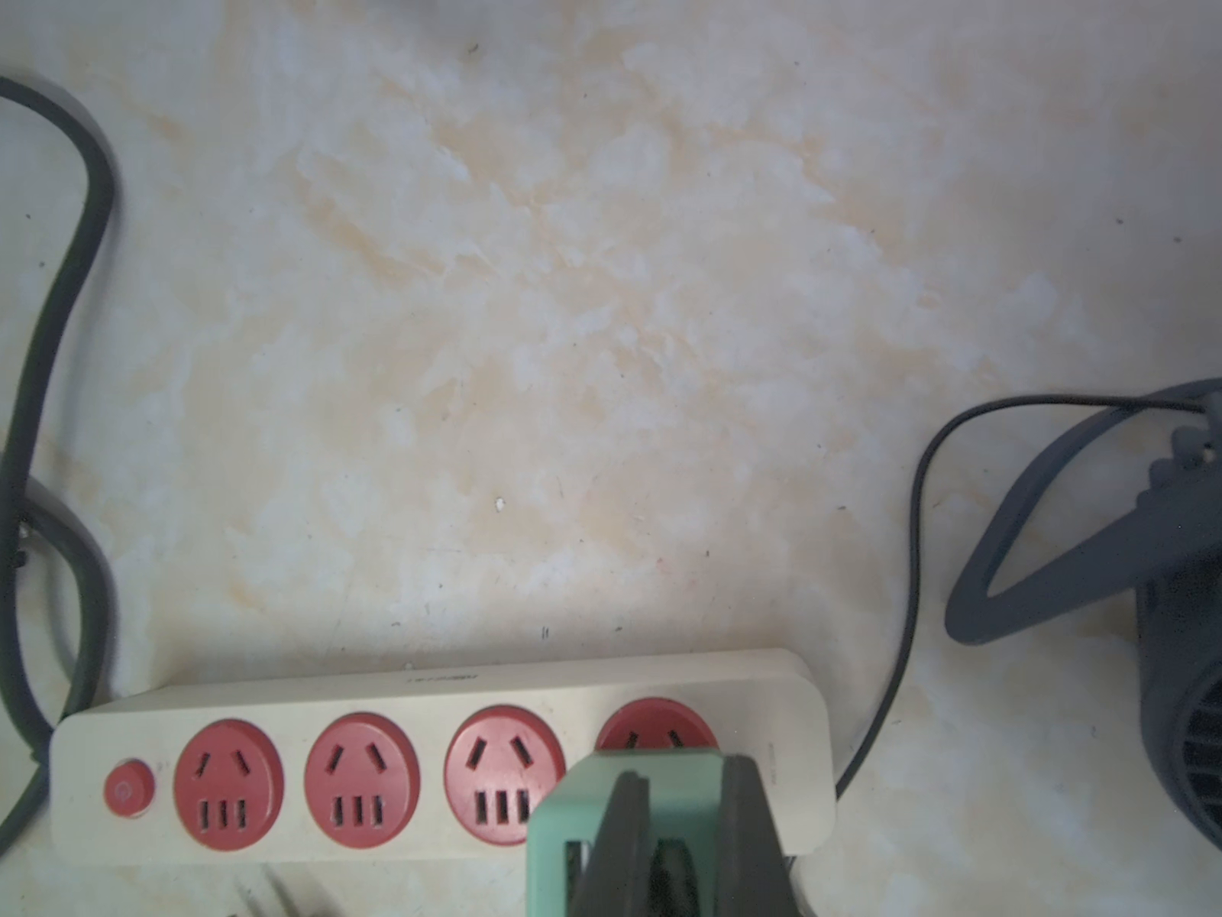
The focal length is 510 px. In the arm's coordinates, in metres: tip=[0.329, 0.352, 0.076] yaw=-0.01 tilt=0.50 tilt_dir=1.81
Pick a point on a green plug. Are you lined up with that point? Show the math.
Green plug: at (561, 824)
Where the gripper would land: (675, 704)
Gap right in the picture ≈ -0.016 m
Gap up in the picture ≈ -0.004 m
Picture right, in the arm's axes = (cos(yaw), sin(yaw)) = (cos(-0.01), sin(-0.01)) = (1.000, -0.010)
Picture up, in the arm's axes = (-sin(yaw), cos(yaw)) = (0.010, 1.000)
Move = gap right × picture right + gap up × picture up = -0.016 × (1.000, -0.010) + (-0.004) × (0.010, 1.000) = (-0.016, -0.004) m
Target = tip + move = (0.329, 0.352) + (-0.016, -0.004) = (0.313, 0.348) m
Distance to move = √((-0.016)² + (-0.004)²) = 0.016 m
Lined up (within 0.02 m)? 0.016 < 0.02, so yes
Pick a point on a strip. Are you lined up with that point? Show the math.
Strip: at (434, 691)
Where the gripper would land: (675, 704)
Gap right in the picture ≈ -0.069 m
Gap up in the picture ≈ -0.003 m
Picture right, in the arm's axes = (cos(yaw), sin(yaw)) = (cos(-0.01), sin(-0.01)) = (1.000, -0.010)
Picture up, in the arm's axes = (-sin(yaw), cos(yaw)) = (0.010, 1.000)
Move = gap right × picture right + gap up × picture up = -0.069 × (1.000, -0.010) + (-0.003) × (0.010, 1.000) = (-0.069, -0.002) m
Target = tip + move = (0.329, 0.352) + (-0.069, -0.002) = (0.260, 0.350) m
Distance to move = √((-0.069)² + (-0.002)²) = 0.069 m
Lined up (within 0.02 m)? 0.069 ≥ 0.02, so no
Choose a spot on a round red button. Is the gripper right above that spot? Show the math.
Round red button: at (128, 789)
Where the gripper would land: (675, 704)
Gap right in the picture ≈ -0.162 m
Gap up in the picture ≈ -0.033 m
Picture right, in the arm's axes = (cos(yaw), sin(yaw)) = (cos(-0.01), sin(-0.01)) = (1.000, -0.010)
Picture up, in the arm's axes = (-sin(yaw), cos(yaw)) = (0.010, 1.000)
Move = gap right × picture right + gap up × picture up = -0.162 × (1.000, -0.010) + (-0.033) × (0.010, 1.000) = (-0.162, -0.031) m
Target = tip + move = (0.329, 0.352) + (-0.162, -0.031) = (0.167, 0.321) m
Distance to move = √((-0.162)² + (-0.031)²) = 0.165 m
Lined up (within 0.02 m)? 0.165 ≥ 0.02, so no
